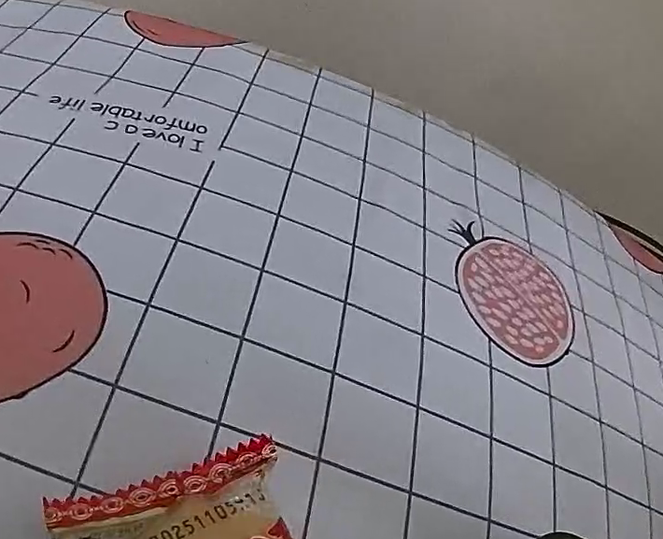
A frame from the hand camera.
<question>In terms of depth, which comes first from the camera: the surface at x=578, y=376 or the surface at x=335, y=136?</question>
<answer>The surface at x=578, y=376 is closer to the camera.</answer>
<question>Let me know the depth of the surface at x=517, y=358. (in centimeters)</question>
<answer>21.3 centimeters or so.</answer>
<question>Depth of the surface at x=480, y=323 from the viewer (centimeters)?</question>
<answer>Estimated at 21.6 centimeters.</answer>
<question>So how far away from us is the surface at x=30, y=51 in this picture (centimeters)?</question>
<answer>The camera is 23.4 centimeters from the surface at x=30, y=51.</answer>
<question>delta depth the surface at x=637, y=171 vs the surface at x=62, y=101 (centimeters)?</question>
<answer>I'd say 18.2 centimeters.</answer>
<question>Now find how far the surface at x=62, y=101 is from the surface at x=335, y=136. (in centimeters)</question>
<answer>They're about 11.9 centimeters apart.</answer>
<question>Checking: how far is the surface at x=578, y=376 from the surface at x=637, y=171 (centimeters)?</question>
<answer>25.1 centimeters</answer>
